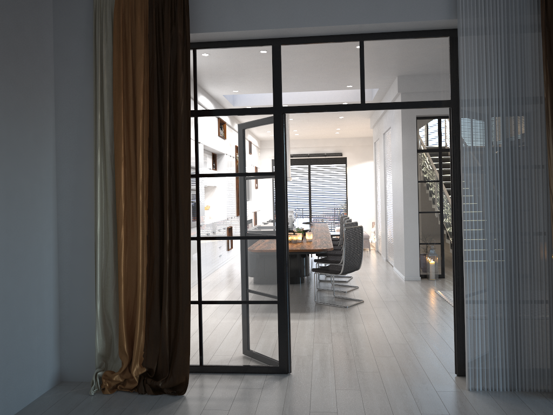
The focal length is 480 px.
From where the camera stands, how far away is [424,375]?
3.76 m

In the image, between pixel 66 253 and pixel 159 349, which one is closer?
pixel 159 349

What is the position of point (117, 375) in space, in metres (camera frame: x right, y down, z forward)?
(-1.19, 1.35, 3.59)

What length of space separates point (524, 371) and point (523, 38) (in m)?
2.39

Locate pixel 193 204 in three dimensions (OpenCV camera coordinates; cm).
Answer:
(-68, 8, 393)

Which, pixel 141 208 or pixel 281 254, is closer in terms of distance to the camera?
pixel 141 208

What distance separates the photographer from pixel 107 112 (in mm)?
3705

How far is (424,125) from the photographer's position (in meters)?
8.02

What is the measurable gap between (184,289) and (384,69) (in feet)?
7.50

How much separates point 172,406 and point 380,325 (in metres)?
2.68

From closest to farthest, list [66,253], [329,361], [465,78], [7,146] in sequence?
[7,146] < [465,78] < [66,253] < [329,361]

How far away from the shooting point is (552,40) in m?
3.33

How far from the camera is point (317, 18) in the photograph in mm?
3612

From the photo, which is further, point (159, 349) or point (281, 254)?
point (281, 254)

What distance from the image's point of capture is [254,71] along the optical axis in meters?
3.88

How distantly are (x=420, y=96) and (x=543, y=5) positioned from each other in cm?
100

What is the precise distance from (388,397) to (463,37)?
2637 mm

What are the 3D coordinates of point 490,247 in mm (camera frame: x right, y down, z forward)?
(1551, 378, 3468)

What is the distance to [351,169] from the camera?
53.2 ft

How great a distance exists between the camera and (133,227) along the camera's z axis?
144 inches

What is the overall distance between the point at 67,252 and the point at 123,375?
3.47 ft

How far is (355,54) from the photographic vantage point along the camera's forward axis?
3.81 m

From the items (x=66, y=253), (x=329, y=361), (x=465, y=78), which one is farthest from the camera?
(x=329, y=361)
